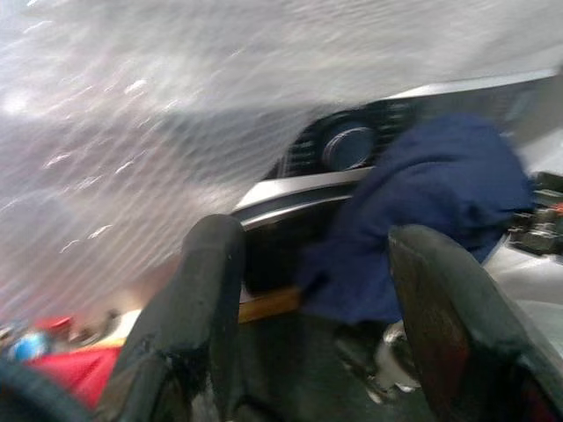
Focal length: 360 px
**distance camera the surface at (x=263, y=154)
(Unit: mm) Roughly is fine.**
Roughly 203 mm from the viewpoint.

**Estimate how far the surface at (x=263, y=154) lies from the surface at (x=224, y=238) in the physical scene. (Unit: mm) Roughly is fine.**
About 128 mm apart.

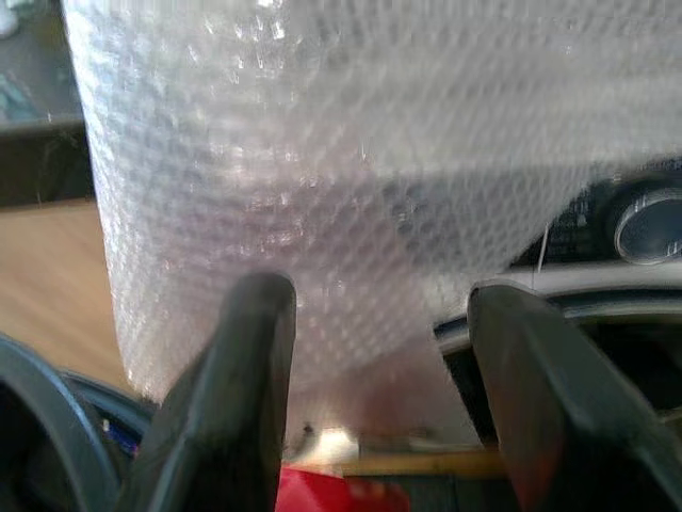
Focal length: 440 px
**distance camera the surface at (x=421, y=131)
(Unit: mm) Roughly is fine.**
Roughly 138 mm from the viewpoint.

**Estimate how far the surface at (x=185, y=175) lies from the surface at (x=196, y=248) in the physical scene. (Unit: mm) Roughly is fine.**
About 29 mm apart.

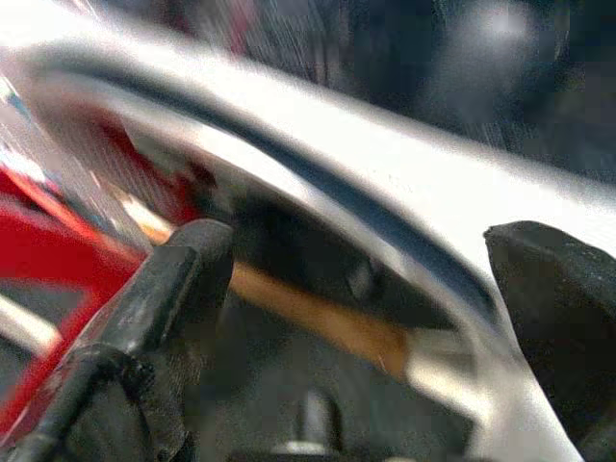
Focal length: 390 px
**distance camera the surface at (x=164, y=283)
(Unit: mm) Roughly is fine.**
Roughly 63 mm from the viewpoint.

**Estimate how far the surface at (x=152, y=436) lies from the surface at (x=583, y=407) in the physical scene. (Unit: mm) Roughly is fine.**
About 77 mm apart.

